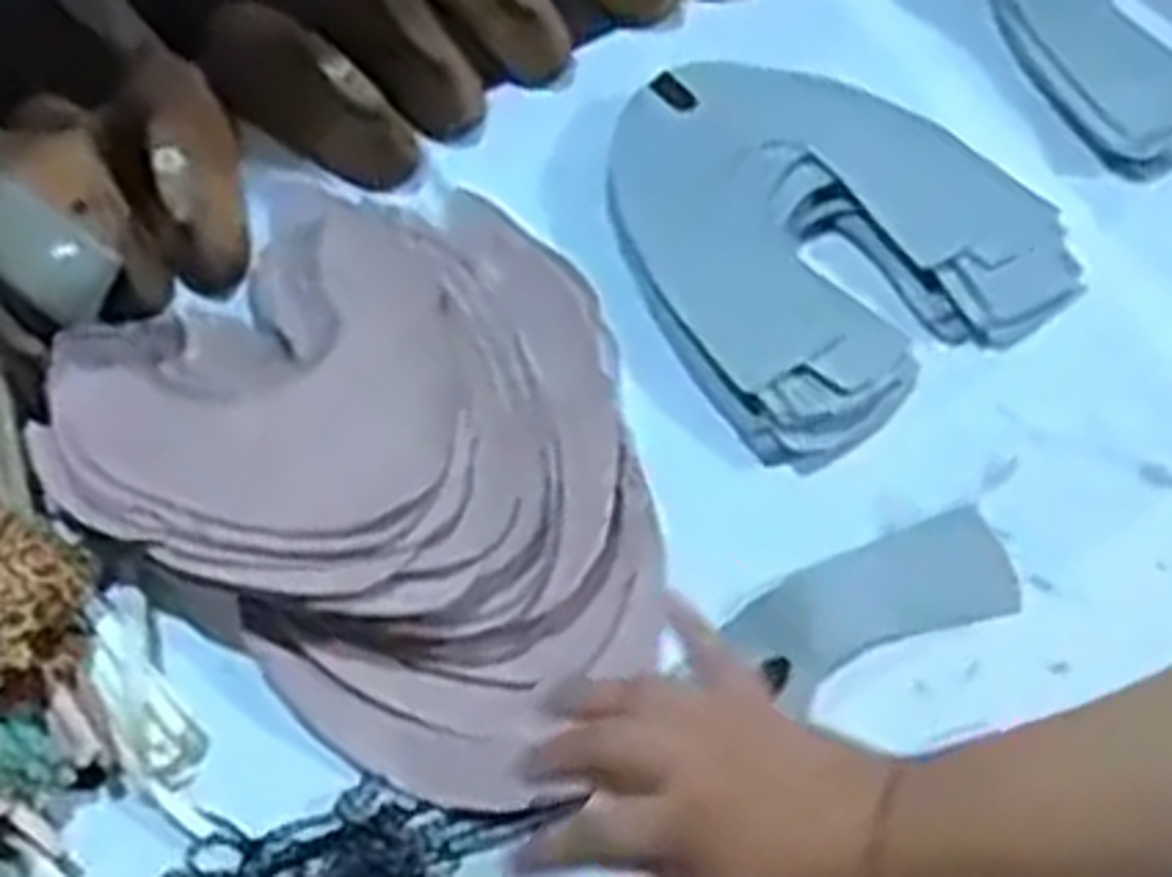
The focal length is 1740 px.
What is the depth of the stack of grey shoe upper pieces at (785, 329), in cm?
80.4
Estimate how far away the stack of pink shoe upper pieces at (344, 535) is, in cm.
73.8
